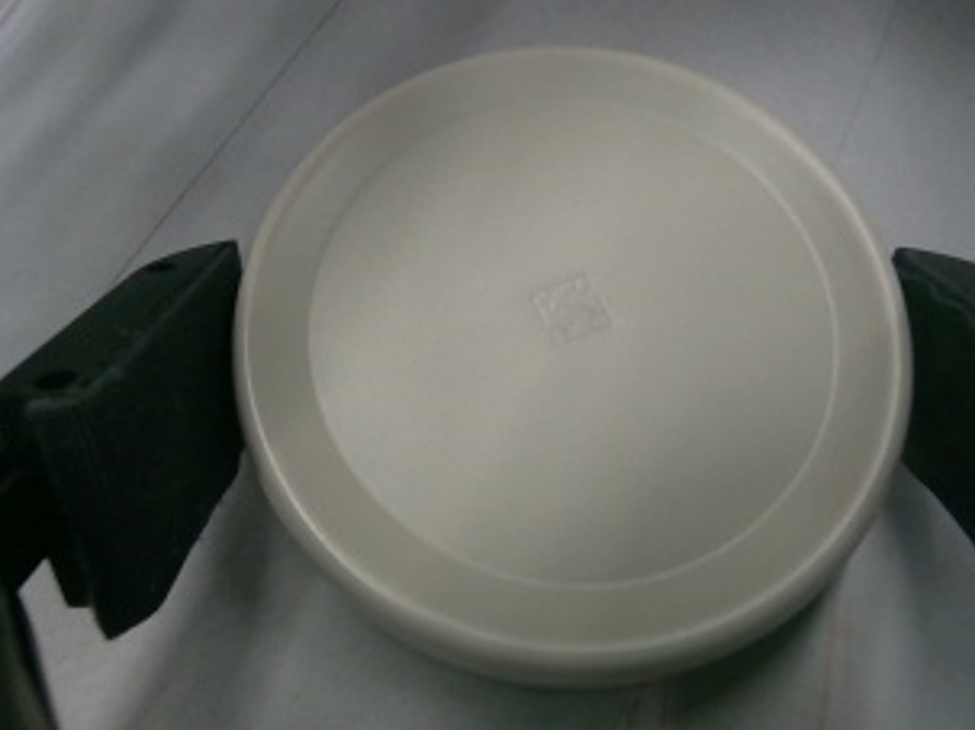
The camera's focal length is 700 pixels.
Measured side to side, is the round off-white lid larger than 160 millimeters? no
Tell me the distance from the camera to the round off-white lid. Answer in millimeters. 80
